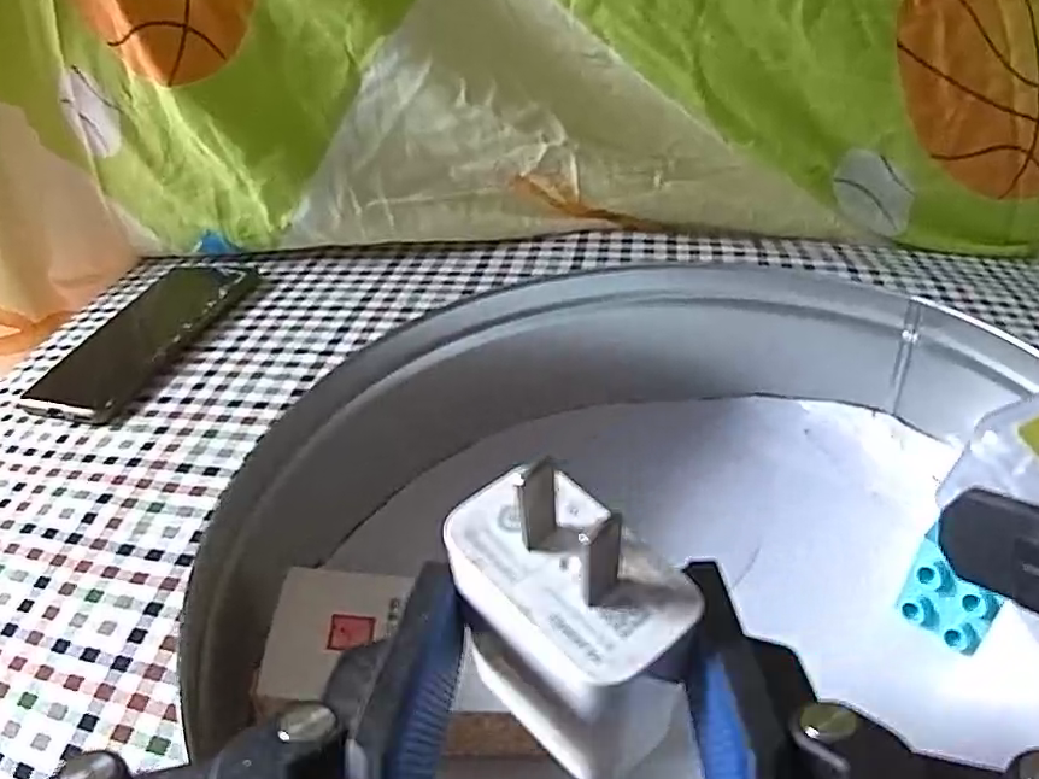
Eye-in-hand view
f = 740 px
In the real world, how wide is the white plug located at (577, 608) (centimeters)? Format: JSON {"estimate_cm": 4.5}
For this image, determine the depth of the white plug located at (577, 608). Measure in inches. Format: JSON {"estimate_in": 3.8}
